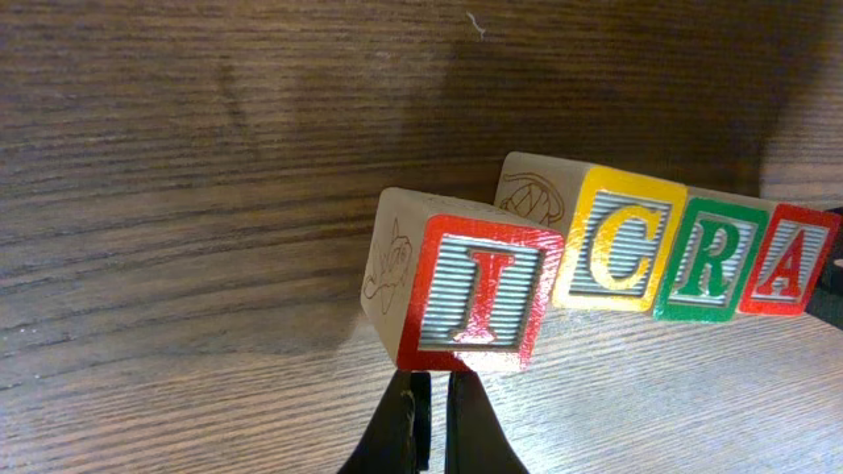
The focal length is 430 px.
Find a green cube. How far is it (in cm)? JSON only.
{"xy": [725, 225], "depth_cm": 10.0}
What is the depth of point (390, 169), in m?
0.100
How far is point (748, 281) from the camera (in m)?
0.108
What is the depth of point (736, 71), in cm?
12.9
